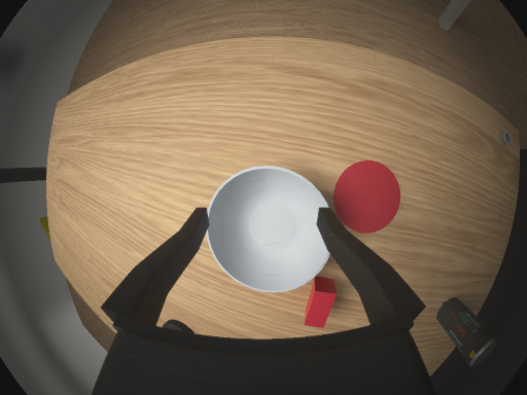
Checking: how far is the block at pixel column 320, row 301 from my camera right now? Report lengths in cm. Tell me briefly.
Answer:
20.1 cm from the camera.
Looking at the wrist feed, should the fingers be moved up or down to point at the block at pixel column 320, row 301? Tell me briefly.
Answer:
Down in the wrist-cam view.
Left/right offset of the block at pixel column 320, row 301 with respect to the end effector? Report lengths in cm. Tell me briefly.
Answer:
Should be 7.0 cm right.
